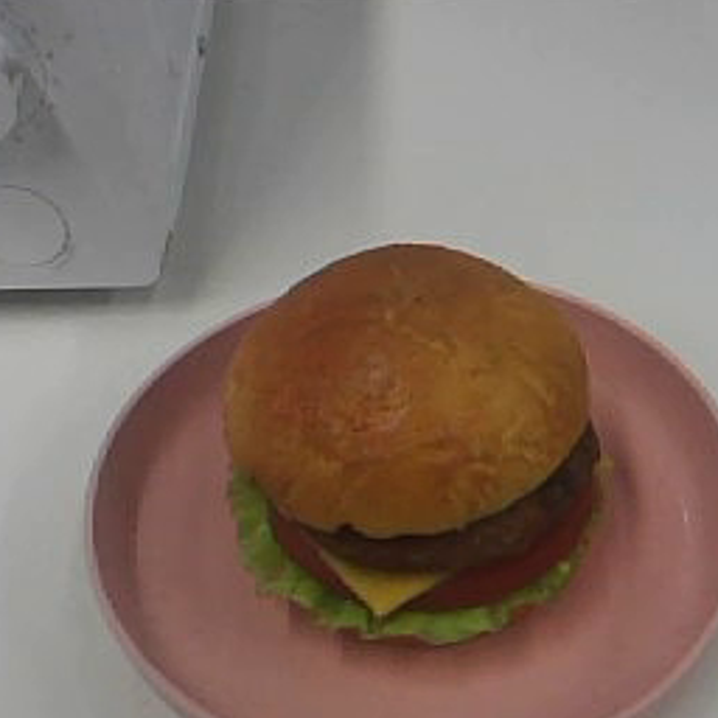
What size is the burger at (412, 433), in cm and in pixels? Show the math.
Actual size ≈ 11.2 cm
Endpoints: (412, 245), (412, 638)
Size in pixels = 638 - 245 = 393 px
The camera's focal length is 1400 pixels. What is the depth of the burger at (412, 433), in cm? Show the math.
Distance = focal length · actual size / size in pixels = 1400 · 11.2 / 393 = 39.9 cm
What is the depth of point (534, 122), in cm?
61.0
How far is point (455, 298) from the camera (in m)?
0.380
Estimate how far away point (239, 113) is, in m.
0.621
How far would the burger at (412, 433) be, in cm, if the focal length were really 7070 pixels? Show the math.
Distance = focal length · actual size / size in pixels = 7070 · 11.2 / 393 = 201.5 cm
